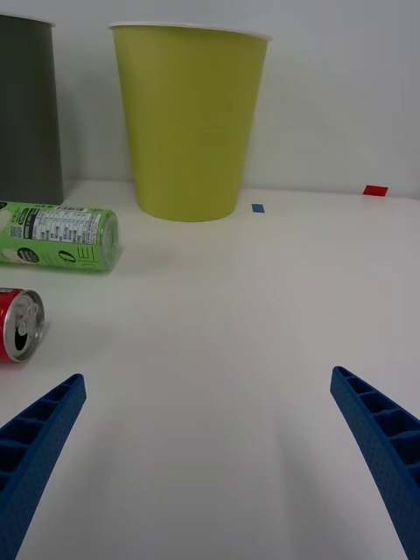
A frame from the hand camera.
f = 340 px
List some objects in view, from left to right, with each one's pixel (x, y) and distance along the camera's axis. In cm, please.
- red soda can: [22, 318], 24.6 cm
- dark gray bucket: [31, 164], 45.0 cm
- green can: [68, 237], 32.9 cm
- yellow-green bucket: [189, 94], 39.3 cm

